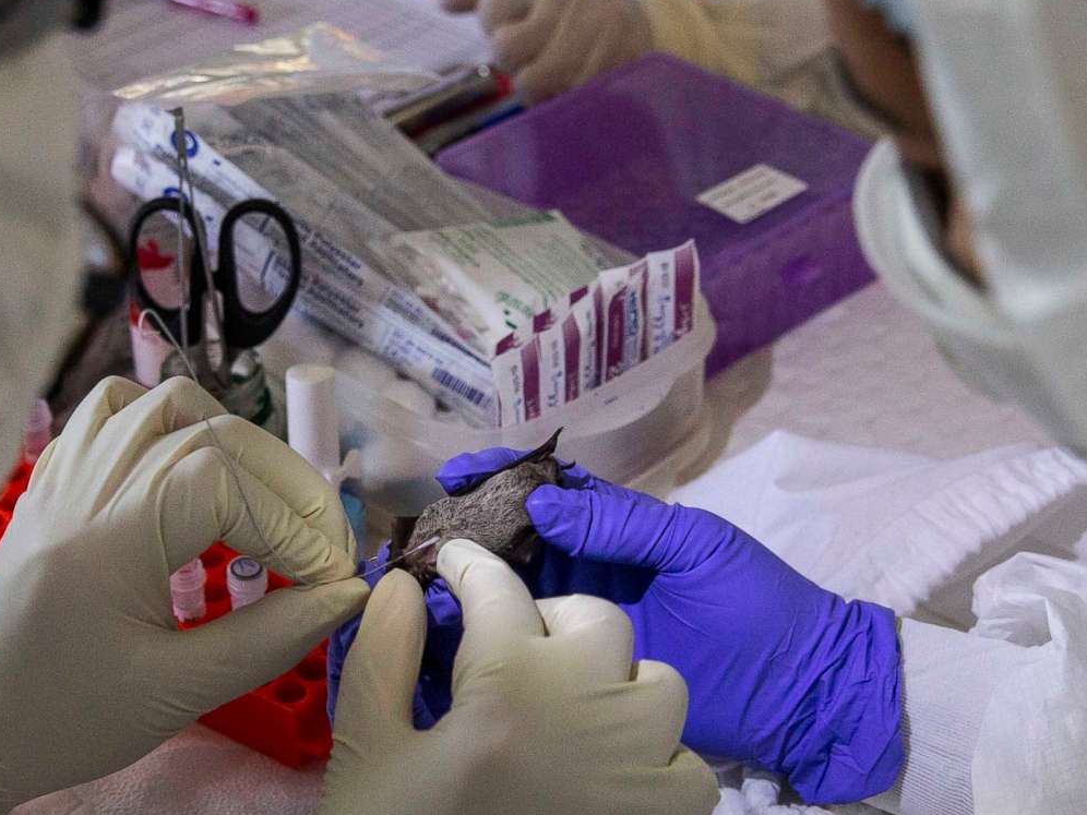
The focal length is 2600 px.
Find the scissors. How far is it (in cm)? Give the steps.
Position in the image: (214, 280)
Edge pixels: (178, 119), (231, 368)
Size in the image = √((231 - 178)² + (368 - 119)²) = 255 px
Physical size ≈ 8.8 cm
Distance from the camera = focal length · physical size / size in the image = 2600 · 8.8 / 255 = 89.7 cm
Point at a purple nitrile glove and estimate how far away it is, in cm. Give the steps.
Position in the image: (709, 634)
Edge pixels: (443, 481), (902, 730)
Size in the image = √((902 - 443)² + (730 - 481)²) = 522 px
Physical size ≈ 16.7 cm
Distance from the camera = focal length · physical size / size in the image = 2600 · 16.7 / 522 = 83.2 cm
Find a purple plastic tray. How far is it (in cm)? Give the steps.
Position in the image: (667, 174)
Edge pixels: (475, 133), (871, 270)
Size in the image = √((871 - 475)² + (270 - 133)²) = 419 px
Physical size ≈ 17.1 cm
Distance from the camera = focal length · physical size / size in the image = 2600 · 17.1 / 419 = 106.1 cm
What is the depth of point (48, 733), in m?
0.781
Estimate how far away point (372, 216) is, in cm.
94.6
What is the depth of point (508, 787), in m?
0.725
